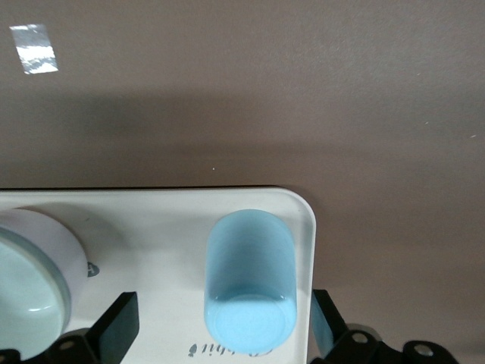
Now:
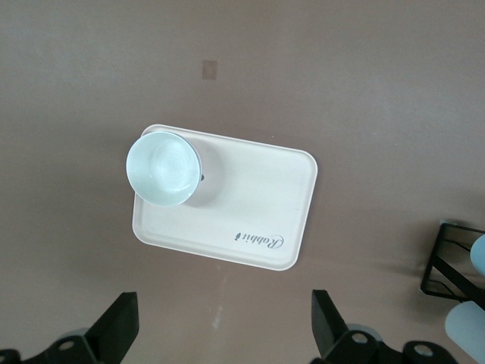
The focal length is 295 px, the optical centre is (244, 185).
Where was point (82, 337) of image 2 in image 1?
on the gripper
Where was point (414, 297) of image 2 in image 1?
out of view
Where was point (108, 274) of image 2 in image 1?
out of view
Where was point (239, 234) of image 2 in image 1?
[194, 347]
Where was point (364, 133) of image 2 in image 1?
[398, 126]
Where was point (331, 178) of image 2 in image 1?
[343, 226]
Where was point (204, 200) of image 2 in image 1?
hidden
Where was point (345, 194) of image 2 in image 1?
[375, 248]
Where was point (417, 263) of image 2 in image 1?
out of view
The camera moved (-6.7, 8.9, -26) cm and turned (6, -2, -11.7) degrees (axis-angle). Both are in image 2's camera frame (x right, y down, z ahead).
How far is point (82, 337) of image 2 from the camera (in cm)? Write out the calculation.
Match in image 1: it moves with the camera, so can't triangulate
Depth by eye ~ 10.9 cm
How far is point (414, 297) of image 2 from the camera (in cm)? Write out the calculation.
Match in image 1: out of view, so can't triangulate
Depth by eye ~ 53.6 cm
